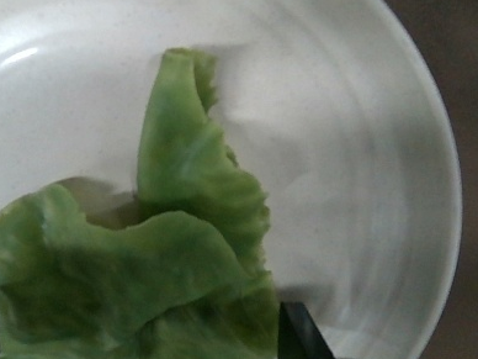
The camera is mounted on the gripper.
Query: How far apart are the fingertips and the wrinkled green lettuce leaf seen at (138, 328), in mm?
Result: Distance from the claw tips to the wrinkled green lettuce leaf seen at (138, 328) is estimated at 19 millimeters.
